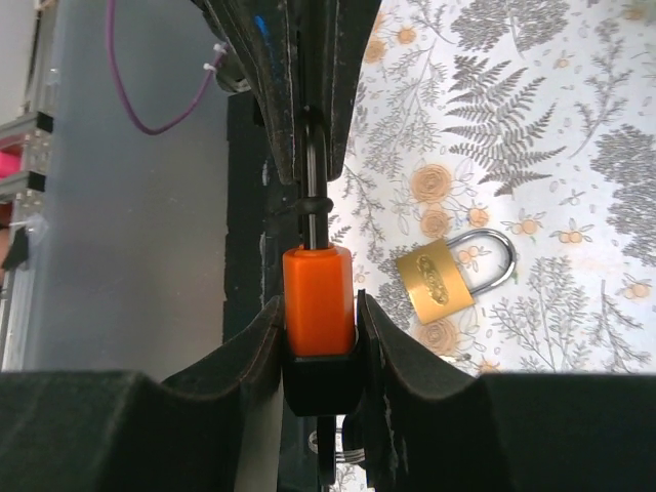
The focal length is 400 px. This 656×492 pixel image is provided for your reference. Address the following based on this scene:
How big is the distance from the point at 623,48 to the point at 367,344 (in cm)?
40.2

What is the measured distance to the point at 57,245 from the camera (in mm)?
625

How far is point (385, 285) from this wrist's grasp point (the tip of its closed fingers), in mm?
254

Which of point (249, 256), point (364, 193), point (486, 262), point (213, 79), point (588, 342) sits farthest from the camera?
point (213, 79)

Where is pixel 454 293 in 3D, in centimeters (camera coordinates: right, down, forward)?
(11.0, 3.8, 35.2)

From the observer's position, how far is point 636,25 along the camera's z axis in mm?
347

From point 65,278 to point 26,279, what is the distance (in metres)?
0.10

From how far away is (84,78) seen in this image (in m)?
0.68

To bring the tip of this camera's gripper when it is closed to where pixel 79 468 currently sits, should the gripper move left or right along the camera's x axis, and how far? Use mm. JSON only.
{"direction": "left", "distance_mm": 17}

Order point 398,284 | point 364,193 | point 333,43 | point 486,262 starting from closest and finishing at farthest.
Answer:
point 333,43 → point 486,262 → point 398,284 → point 364,193

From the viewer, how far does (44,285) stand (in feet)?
2.04

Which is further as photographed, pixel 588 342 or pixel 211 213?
pixel 211 213

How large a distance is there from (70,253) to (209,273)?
0.911 ft

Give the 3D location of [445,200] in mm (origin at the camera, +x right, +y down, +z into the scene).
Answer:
(112, -48, 387)

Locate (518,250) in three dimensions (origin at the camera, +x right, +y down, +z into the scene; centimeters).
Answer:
(16.7, 0.0, 35.3)

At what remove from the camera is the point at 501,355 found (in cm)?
34.3

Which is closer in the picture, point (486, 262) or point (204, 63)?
point (486, 262)

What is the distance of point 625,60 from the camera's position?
13.57 inches

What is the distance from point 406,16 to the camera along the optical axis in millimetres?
441

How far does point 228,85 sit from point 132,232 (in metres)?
0.24

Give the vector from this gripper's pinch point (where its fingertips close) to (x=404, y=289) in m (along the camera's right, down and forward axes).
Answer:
(0.074, 0.018, 0.238)

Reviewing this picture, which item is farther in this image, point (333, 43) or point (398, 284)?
point (398, 284)

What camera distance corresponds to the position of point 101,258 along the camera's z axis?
57.6 cm

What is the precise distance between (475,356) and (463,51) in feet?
0.98

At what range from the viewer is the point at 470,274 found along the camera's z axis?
0.36 meters

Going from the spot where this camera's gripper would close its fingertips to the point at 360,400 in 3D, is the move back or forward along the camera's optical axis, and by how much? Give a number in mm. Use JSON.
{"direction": "back", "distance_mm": 43}

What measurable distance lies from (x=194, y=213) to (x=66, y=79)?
42.5 cm
